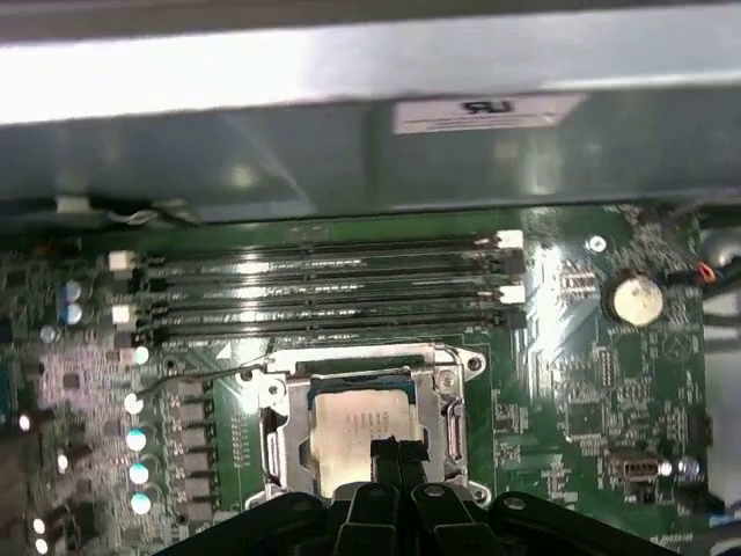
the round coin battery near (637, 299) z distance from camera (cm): 18.3
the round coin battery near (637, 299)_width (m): 0.023
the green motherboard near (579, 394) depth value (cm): 19.1
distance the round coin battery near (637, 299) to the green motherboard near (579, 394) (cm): 4.5
